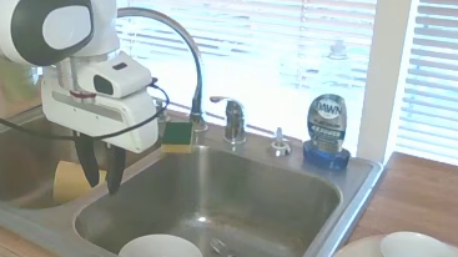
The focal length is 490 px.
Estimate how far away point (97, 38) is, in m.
0.61
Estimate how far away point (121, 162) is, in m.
0.70
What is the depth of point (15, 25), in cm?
50.7
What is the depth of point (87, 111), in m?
0.67
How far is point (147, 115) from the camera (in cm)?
63.1
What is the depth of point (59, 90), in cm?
69.6
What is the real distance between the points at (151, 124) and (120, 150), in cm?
7.6
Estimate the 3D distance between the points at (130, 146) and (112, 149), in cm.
4.8
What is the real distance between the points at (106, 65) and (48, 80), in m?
0.12
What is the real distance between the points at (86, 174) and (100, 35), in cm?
23.1
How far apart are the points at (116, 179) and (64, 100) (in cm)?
13.5
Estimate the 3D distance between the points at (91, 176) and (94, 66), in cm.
20.3
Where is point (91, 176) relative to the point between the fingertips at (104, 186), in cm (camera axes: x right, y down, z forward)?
-2.0, -1.5, 0.5
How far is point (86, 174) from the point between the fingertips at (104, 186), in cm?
3.2
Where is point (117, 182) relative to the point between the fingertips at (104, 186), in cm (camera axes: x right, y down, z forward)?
2.4, -0.8, -2.9
